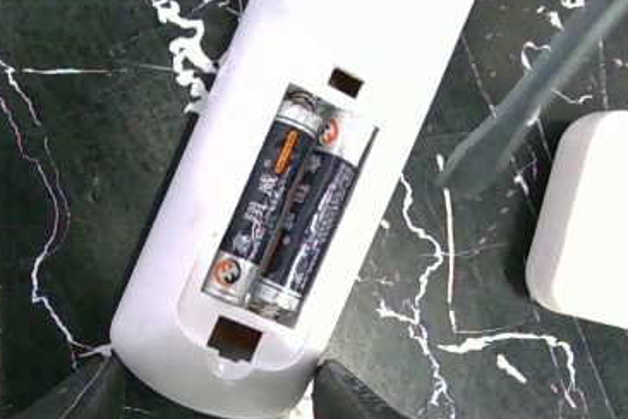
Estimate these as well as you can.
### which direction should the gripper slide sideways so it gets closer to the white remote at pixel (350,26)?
Right.

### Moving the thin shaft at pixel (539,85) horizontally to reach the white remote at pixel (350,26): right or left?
Left.

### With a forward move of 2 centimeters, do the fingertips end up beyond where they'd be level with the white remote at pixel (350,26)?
No.

